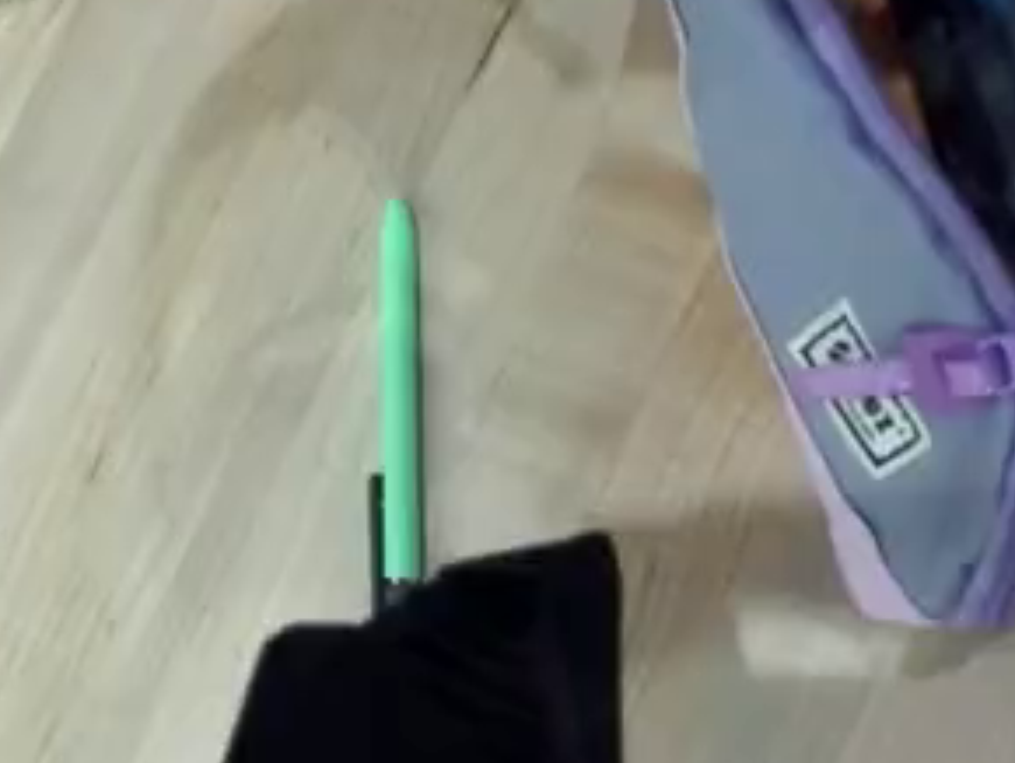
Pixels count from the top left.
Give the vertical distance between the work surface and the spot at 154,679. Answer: It's 0mm up.
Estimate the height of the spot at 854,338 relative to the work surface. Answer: It's 68mm up.
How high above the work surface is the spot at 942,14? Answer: It's 59mm up.
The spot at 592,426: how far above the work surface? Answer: Its height is 0mm.
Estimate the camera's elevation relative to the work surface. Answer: It's 353mm up.
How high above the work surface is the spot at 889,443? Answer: Its height is 61mm.
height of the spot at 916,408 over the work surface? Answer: Its height is 72mm.
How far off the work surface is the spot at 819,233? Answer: It's 70mm up.
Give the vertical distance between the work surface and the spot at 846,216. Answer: It's 75mm up.
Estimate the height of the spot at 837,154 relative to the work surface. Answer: Its height is 79mm.
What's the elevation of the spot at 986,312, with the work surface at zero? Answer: It's 90mm up.
